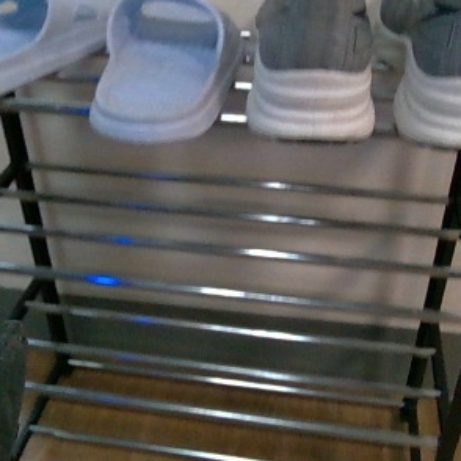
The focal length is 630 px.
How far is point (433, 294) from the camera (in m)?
0.699
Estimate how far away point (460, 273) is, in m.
0.525
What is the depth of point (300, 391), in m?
0.760
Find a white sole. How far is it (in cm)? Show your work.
Position in the image: (295, 104)
Opposite edges: (249, 93), (374, 109)
Apparent size = √((374 - 249)² + (109 - 93)²) = 126 px
Physical size ≈ 7.8 cm
Distance = focal length · physical size / apparent size = 630 · 7.8 / 126 = 39.0 cm
